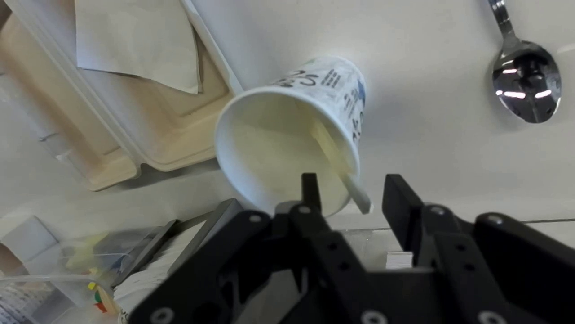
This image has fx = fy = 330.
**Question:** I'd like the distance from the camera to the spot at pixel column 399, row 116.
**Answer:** I'd say 26.8 cm.

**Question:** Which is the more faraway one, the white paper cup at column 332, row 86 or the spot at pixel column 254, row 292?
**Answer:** The white paper cup at column 332, row 86 is the farther one.

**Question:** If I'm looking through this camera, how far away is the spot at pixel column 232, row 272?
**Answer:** 9.7 cm.

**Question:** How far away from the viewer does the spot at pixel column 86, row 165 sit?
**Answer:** Somewhere near 43.4 cm.

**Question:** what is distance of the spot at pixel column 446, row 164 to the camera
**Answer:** The depth is 27.8 cm.

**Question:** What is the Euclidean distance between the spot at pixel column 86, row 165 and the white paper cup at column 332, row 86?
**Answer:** Best guess: 38.1 cm.

